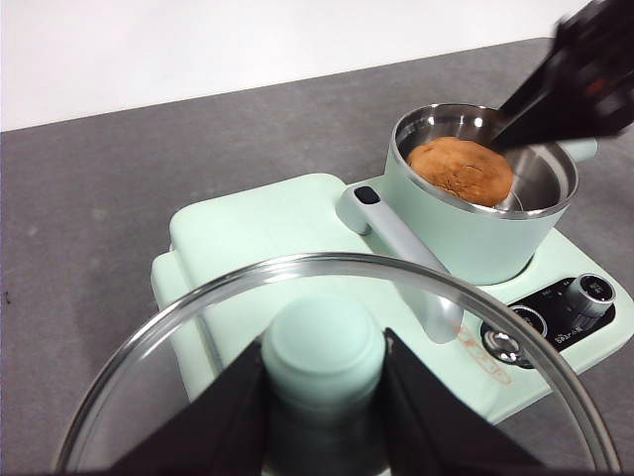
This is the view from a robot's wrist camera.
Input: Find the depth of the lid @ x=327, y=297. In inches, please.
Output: 4.6 in.
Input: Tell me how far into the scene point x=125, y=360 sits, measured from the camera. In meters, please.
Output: 0.163 m.
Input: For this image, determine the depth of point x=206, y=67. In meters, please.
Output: 0.645 m.
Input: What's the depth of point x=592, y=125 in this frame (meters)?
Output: 0.300 m.
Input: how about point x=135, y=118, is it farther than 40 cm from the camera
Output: Yes.
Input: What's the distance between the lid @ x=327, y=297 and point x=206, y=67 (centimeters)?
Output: 61.2 cm.
